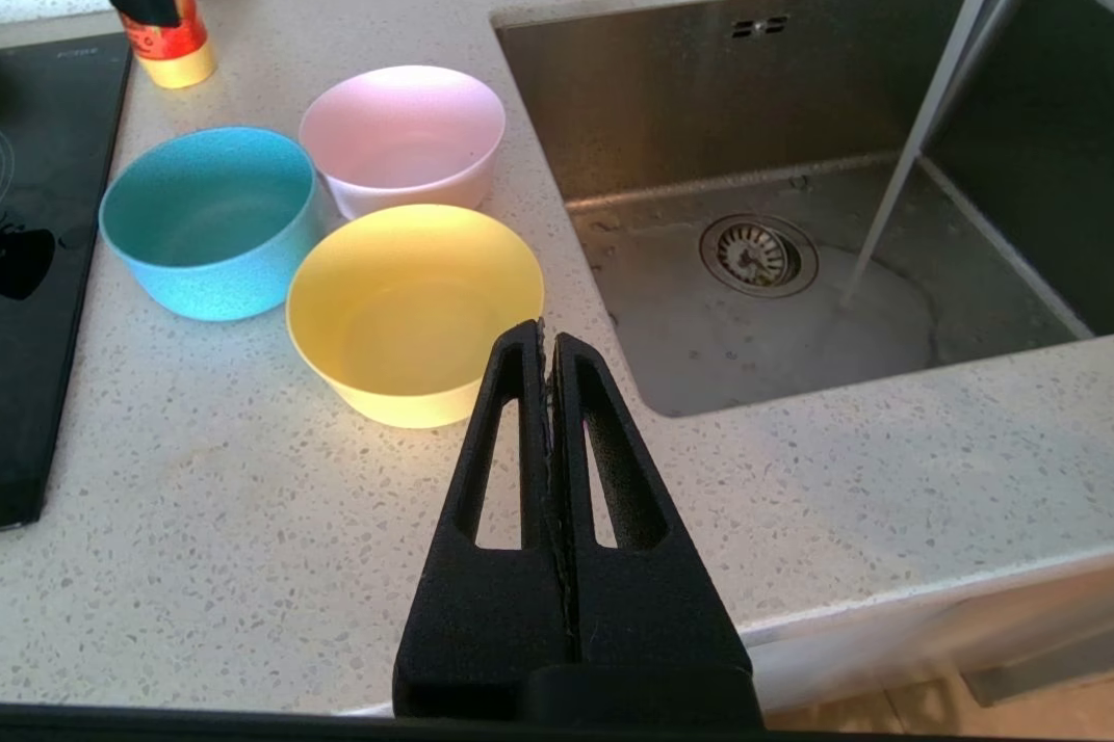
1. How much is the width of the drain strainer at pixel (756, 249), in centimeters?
11.2 centimeters
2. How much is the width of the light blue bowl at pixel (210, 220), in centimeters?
11.6 centimeters
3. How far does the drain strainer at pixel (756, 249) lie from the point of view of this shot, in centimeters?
66.7 centimeters
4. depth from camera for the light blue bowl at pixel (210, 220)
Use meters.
0.408 meters
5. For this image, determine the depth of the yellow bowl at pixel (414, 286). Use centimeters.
36.6 centimeters
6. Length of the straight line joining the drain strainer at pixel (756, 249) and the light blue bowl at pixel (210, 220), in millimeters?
510 millimeters
